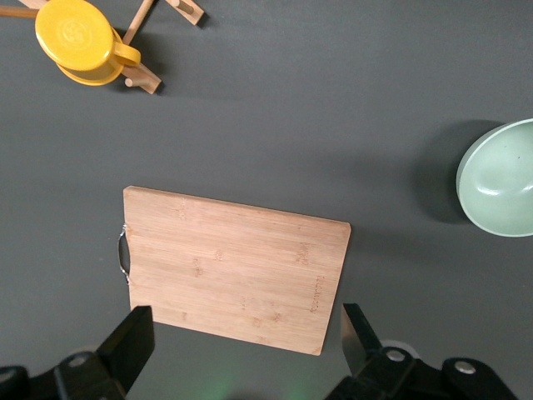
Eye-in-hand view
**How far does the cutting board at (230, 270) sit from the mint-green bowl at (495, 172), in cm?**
37.5 centimeters.

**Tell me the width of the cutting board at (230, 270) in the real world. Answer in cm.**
32.2 centimeters.

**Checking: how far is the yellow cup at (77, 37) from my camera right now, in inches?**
12.3 inches.

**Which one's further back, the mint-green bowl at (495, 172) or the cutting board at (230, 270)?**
The cutting board.

